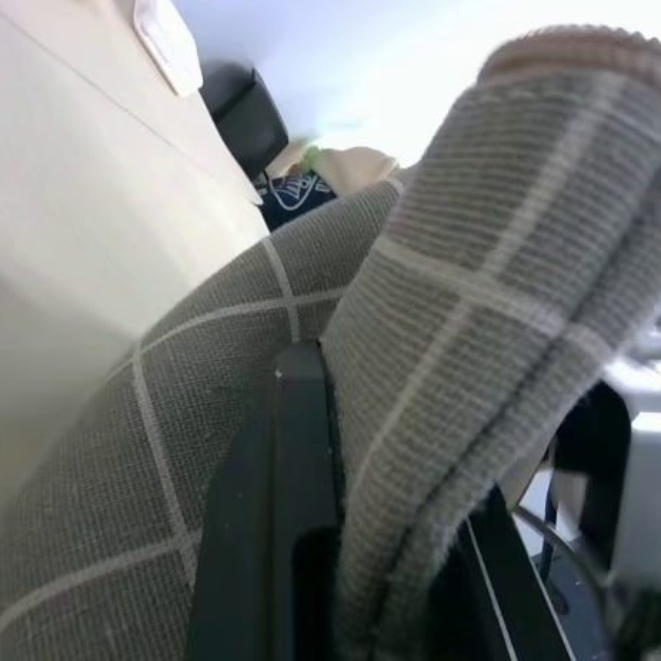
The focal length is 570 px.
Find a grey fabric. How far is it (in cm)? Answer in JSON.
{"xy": [563, 203], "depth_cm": 5.6}
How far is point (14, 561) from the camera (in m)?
0.090
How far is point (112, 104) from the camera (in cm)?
36.7
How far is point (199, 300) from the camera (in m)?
0.114
